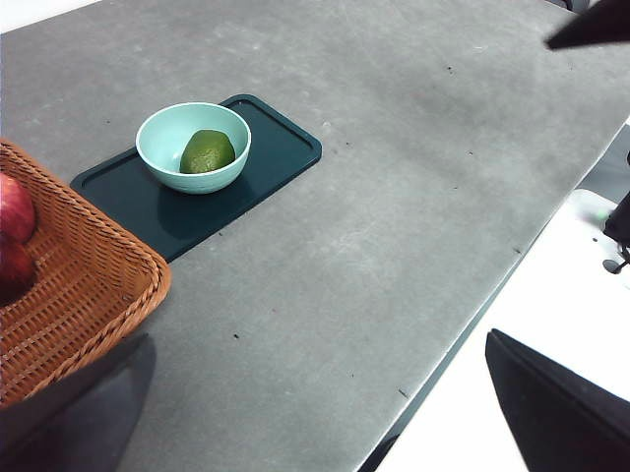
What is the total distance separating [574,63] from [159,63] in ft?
2.212

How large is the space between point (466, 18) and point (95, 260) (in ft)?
2.473

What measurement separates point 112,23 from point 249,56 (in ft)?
0.775

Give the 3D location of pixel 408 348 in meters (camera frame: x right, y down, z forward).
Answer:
(0.080, 0.106, 0.421)

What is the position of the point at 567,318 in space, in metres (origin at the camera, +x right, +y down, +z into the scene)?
(0.249, 0.083, 0.457)

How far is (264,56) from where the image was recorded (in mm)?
702

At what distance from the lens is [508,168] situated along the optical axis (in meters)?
0.587

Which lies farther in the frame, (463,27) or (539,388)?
(463,27)

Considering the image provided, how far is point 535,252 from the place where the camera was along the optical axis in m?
0.507

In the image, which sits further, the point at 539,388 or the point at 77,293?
the point at 77,293

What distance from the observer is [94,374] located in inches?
3.84

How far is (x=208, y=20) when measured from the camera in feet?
2.480

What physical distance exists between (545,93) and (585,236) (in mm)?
281

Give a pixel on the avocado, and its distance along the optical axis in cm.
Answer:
(208,149), 50.8 cm

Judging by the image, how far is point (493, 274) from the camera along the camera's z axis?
0.480m

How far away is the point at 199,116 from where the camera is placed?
530 millimetres

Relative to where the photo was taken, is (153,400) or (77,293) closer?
(153,400)

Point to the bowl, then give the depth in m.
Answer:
(162, 132), 0.517 m

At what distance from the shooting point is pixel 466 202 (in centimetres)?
54.4
